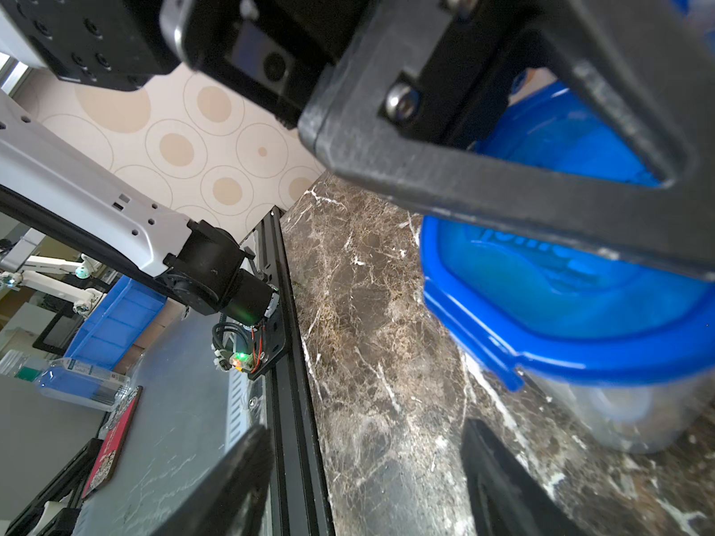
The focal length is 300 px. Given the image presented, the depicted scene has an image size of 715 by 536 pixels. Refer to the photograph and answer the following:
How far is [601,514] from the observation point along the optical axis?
0.142 meters

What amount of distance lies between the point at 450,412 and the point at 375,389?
0.073 metres

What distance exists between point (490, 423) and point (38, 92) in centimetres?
76.9

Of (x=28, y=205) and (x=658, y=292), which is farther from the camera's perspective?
(x=28, y=205)

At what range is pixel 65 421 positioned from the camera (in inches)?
25.97

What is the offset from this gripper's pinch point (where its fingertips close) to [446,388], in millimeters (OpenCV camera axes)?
(64, 35, 128)

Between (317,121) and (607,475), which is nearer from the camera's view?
(317,121)

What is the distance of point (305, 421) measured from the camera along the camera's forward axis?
299mm

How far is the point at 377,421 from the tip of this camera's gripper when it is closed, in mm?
167

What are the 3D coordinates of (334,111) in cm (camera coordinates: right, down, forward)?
(-0.5, -3.3, 6.9)

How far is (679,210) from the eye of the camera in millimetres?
47

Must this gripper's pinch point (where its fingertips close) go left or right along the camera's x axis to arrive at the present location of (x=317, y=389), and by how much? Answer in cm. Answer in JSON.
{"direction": "left", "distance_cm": 4.4}

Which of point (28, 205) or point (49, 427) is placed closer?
point (28, 205)

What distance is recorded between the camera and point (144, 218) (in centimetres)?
32.3

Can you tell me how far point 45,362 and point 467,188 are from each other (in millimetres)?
866

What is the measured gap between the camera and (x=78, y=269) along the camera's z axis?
3.503ft

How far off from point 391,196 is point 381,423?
22.2cm

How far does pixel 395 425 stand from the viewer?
23.5 cm

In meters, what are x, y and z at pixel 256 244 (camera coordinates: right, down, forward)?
(-0.212, -0.047, 0.638)

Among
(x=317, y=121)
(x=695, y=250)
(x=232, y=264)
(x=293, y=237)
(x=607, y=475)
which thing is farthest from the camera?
(x=293, y=237)

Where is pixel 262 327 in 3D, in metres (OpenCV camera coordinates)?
(-0.133, 0.078, 0.429)

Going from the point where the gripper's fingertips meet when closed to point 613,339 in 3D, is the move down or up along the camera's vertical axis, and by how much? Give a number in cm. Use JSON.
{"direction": "up", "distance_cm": 3.6}

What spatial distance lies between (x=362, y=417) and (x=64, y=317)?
93.80 inches

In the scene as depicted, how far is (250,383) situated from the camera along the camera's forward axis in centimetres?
38.6

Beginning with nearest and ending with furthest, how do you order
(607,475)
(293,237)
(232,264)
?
(607,475) < (232,264) < (293,237)

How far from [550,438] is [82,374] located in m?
0.827

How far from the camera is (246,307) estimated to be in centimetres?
41.0
